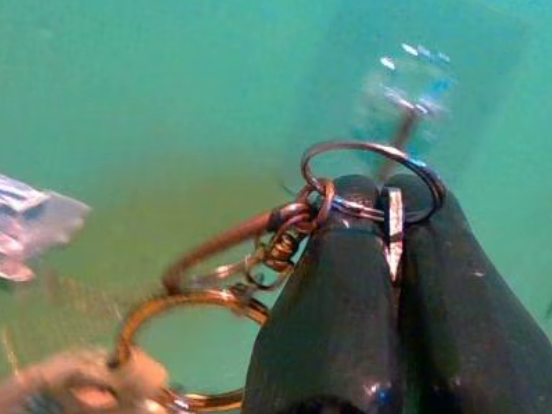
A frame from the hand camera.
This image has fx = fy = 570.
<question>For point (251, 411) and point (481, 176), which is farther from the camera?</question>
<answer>point (481, 176)</answer>
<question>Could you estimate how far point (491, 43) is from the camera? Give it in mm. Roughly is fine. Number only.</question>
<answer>143</answer>
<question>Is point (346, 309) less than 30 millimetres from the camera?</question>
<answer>Nope.</answer>
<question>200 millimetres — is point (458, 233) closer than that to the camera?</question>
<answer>Yep.</answer>
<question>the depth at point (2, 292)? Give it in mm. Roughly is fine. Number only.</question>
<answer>144</answer>
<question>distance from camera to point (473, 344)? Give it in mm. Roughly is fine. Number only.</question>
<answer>62</answer>
